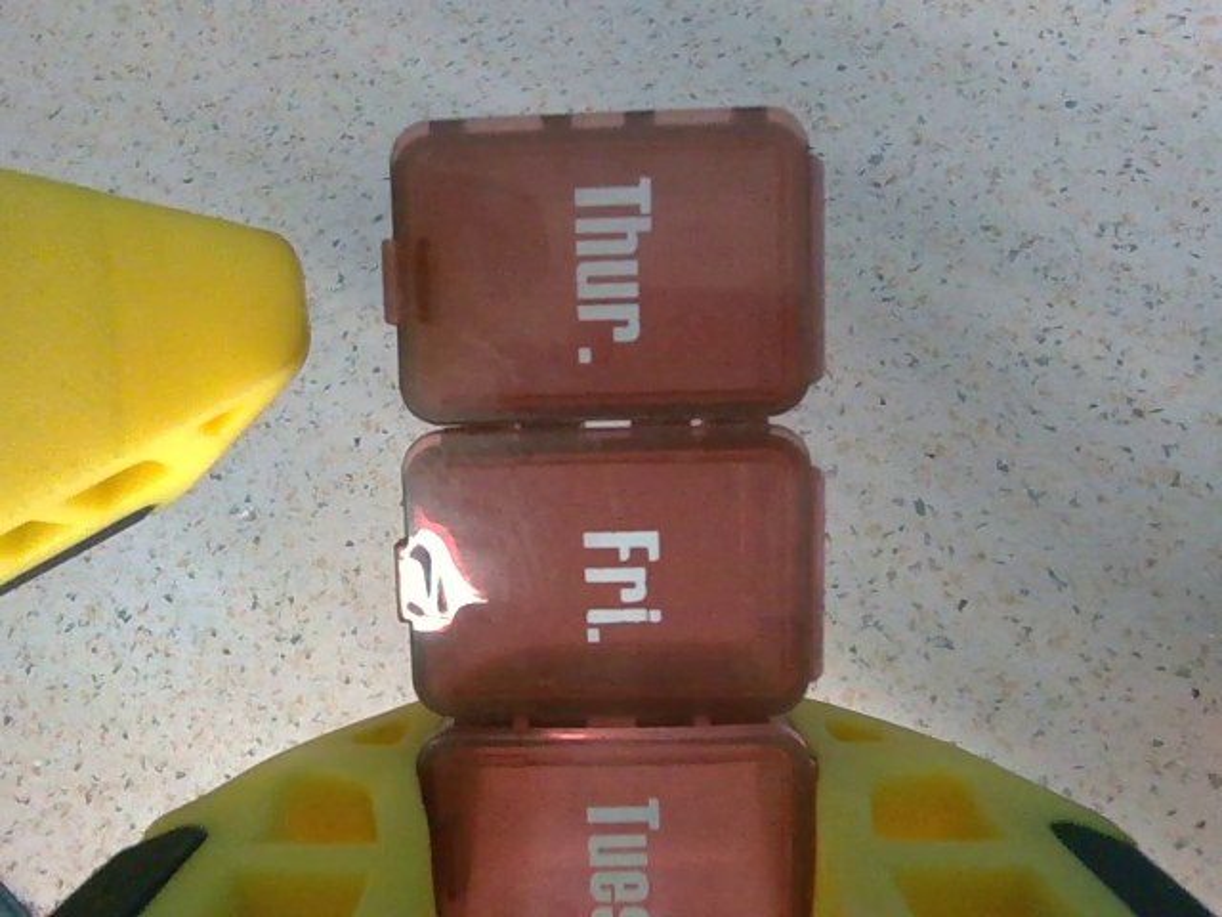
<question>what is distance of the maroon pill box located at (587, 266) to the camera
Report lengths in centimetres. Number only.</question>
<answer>6.8</answer>
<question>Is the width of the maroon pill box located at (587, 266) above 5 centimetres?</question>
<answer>no</answer>
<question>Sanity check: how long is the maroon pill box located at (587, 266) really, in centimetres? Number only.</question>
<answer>4.1</answer>
